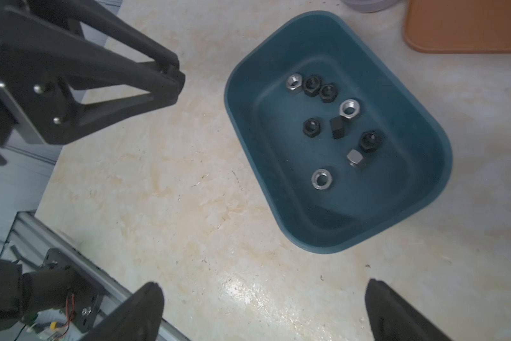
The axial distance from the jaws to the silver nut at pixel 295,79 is 26.7 cm.
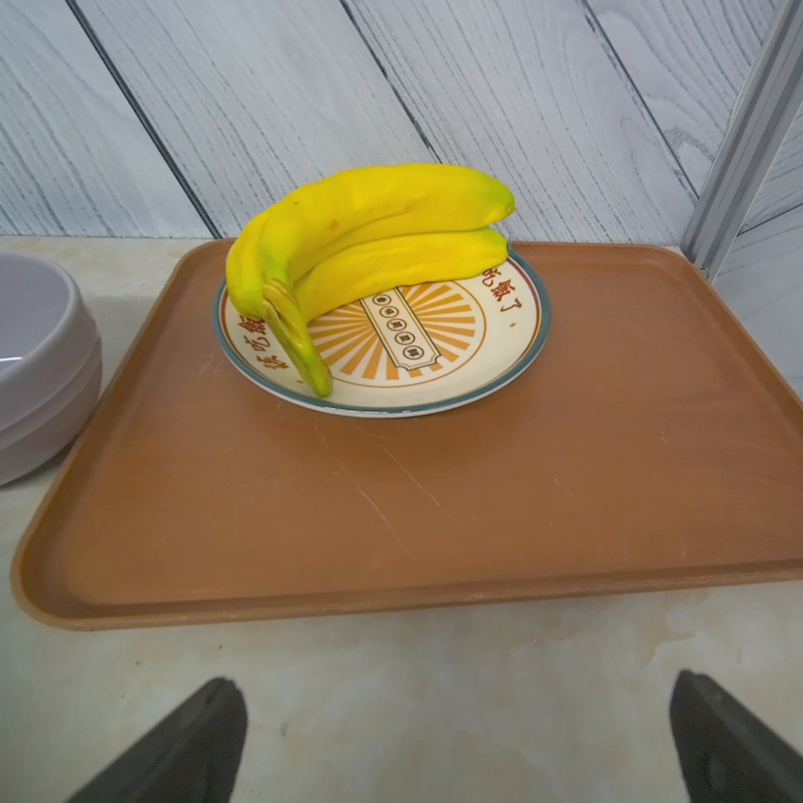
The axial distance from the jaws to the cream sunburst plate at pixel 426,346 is 19.9 cm.
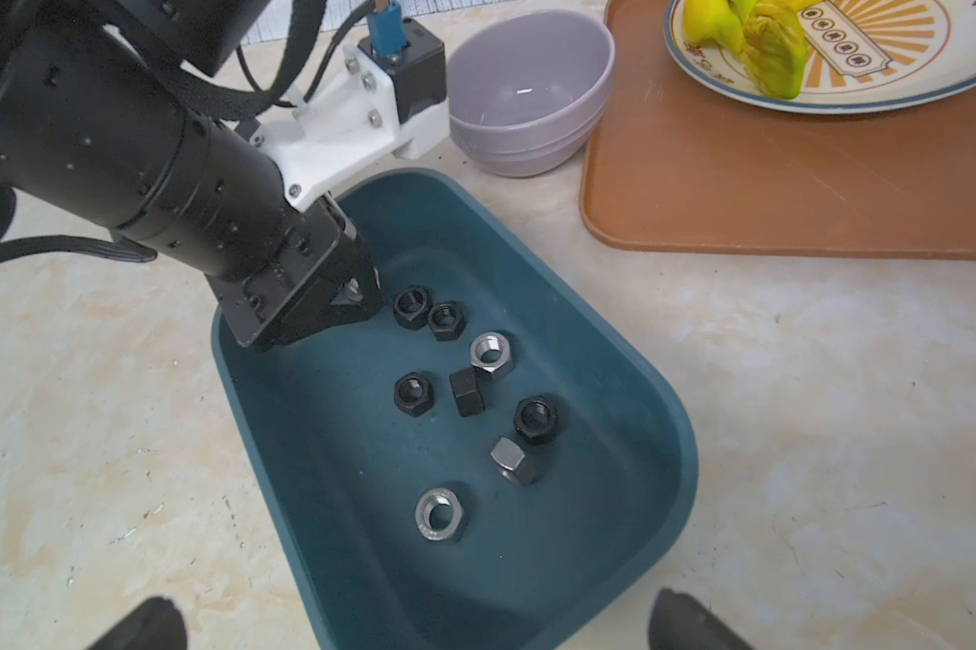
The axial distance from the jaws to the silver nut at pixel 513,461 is 12.5 cm.
